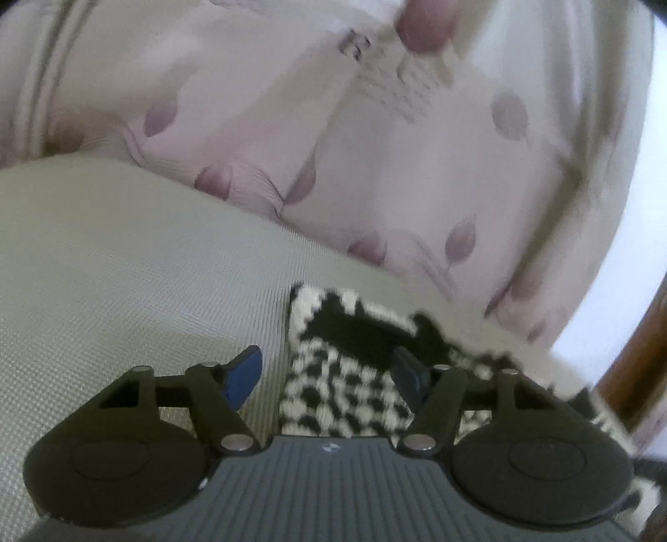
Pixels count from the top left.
Question: distance camera the spot at pixel (126, 364)
Reply in plain English.
Answer: The depth is 13.1cm.

Question: distance camera the spot at pixel (244, 164)
Reply in plain English.
Answer: The depth is 39.4cm.

Question: distance camera the spot at pixel (320, 457)
Reply in plain English.
Answer: The depth is 5.4cm.

Question: distance camera the spot at pixel (221, 23)
Reply in plain English.
Answer: The depth is 29.4cm.

Question: distance camera the spot at pixel (499, 63)
Reply in plain English.
Answer: The depth is 31.8cm.

